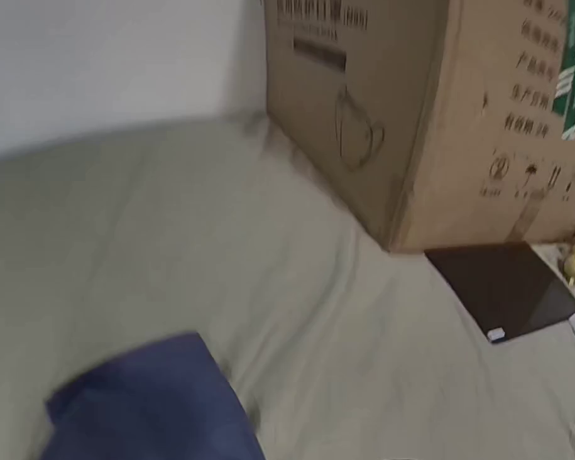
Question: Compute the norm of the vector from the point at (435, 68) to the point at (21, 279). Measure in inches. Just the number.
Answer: 21

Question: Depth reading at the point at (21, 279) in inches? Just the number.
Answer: 13

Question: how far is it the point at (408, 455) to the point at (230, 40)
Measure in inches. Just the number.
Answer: 36

